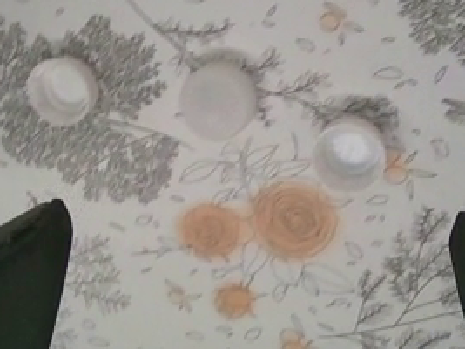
> Going sideways from the right border of the picture to the small white bottle cap at pixel 63,93, would the path cross the smooth-topped white cap at pixel 350,154's horizontal position?
yes
> If one person said the smooth-topped white cap at pixel 350,154 is left of the small white bottle cap at pixel 63,93 and another said the small white bottle cap at pixel 63,93 is left of the smooth-topped white cap at pixel 350,154, which claim would be right, the second claim or the first claim?
the second claim
